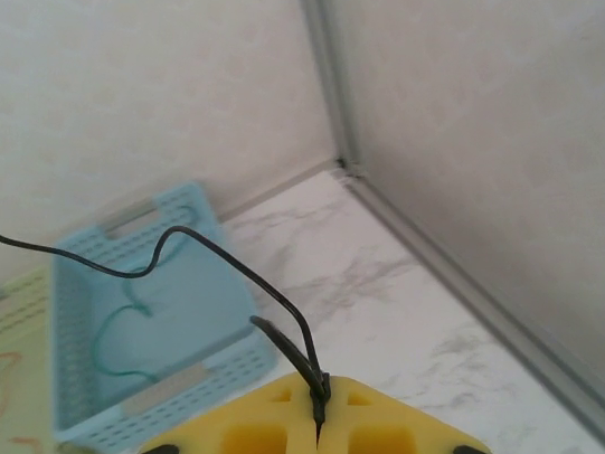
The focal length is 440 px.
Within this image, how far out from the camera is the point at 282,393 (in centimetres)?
8.2

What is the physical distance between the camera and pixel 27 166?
53.0cm

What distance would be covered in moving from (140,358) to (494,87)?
47.4 cm

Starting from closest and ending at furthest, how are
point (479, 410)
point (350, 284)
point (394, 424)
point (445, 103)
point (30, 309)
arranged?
point (394, 424)
point (479, 410)
point (445, 103)
point (350, 284)
point (30, 309)

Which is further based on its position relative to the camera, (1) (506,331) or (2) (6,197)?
(2) (6,197)

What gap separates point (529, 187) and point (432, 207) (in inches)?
7.21

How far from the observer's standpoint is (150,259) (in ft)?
2.085

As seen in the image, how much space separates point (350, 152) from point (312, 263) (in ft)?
0.744

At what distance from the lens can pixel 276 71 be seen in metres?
0.604

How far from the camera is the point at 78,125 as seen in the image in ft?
1.742

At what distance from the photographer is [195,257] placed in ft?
2.032

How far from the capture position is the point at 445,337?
453mm

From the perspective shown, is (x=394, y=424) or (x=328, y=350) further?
(x=328, y=350)

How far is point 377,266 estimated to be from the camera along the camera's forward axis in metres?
0.537

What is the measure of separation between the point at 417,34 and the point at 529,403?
36.3cm

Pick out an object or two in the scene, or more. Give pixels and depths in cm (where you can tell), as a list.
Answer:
- corner post [321, 58]: 60.6 cm
- black cable [249, 272]

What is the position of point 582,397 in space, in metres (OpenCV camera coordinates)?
(0.253, 0.154, 0.387)

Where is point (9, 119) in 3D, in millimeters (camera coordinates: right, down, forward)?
(-323, -119, 493)
